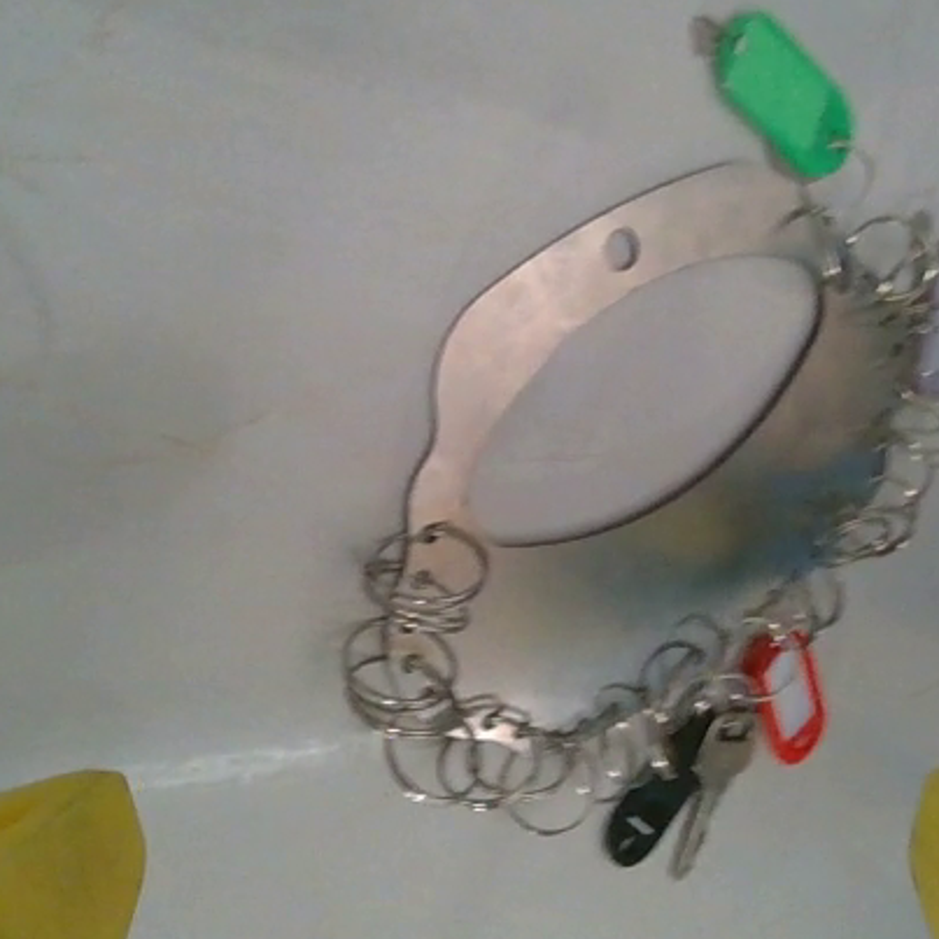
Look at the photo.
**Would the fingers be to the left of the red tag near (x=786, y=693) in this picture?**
yes

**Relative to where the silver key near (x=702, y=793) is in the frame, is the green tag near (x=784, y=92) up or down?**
up

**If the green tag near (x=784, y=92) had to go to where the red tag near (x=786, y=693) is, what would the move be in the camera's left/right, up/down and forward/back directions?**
1.8 cm right, 15.2 cm down and 5.7 cm forward

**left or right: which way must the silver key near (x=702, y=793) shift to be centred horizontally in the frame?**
left

